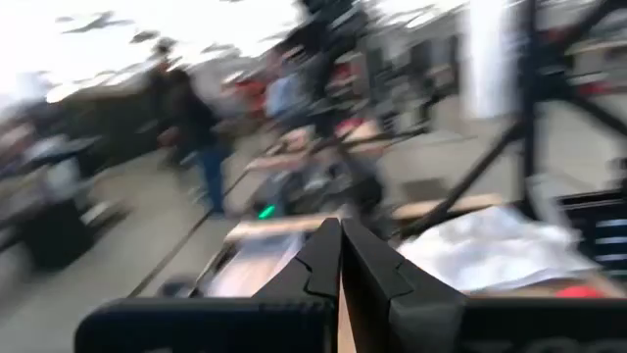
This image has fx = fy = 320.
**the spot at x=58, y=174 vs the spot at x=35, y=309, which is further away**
spot at x=58, y=174

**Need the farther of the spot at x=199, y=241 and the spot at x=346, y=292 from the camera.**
spot at x=199, y=241

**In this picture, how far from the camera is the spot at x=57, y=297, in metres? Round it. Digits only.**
2.5

